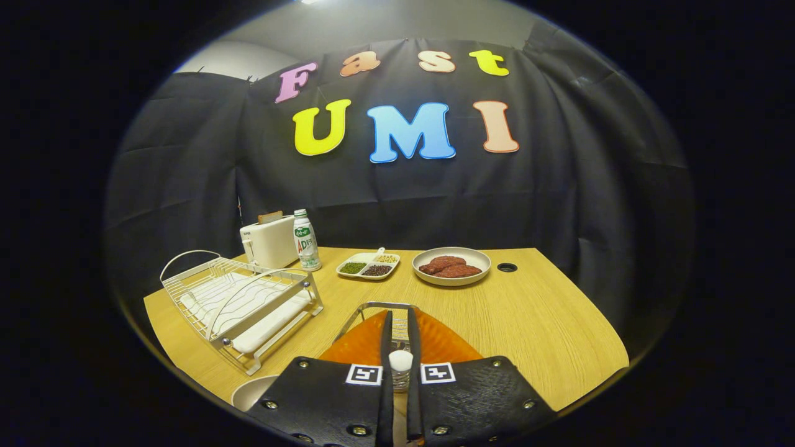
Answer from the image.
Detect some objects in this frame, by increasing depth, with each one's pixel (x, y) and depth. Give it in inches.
brown meat patty: [456, 270]; 18.8 in
white toaster: [271, 244]; 19.4 in
white bottle: [304, 236]; 20.1 in
brown meat patty: [438, 264]; 21.0 in
white divided plate: [472, 257]; 22.0 in
blue letter M: [428, 121]; 28.3 in
yellow letter U: [305, 143]; 30.0 in

